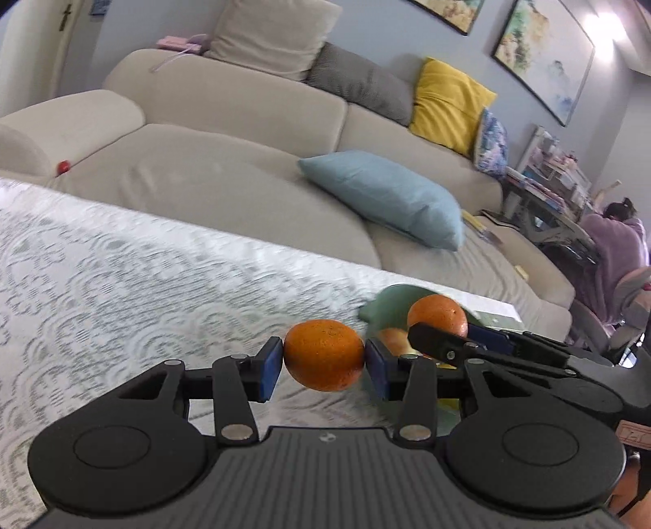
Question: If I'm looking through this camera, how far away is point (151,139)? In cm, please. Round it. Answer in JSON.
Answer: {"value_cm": 67}

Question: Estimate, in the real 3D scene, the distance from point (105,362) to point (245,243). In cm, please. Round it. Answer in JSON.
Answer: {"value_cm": 29}

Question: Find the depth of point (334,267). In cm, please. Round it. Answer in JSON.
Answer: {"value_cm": 50}

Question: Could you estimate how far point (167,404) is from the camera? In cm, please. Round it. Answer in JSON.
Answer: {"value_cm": 7}

